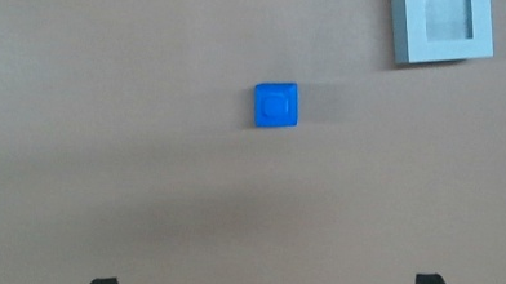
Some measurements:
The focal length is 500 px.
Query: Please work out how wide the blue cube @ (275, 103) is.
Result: 4.6 cm
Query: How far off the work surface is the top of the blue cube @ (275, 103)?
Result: 8.1 cm
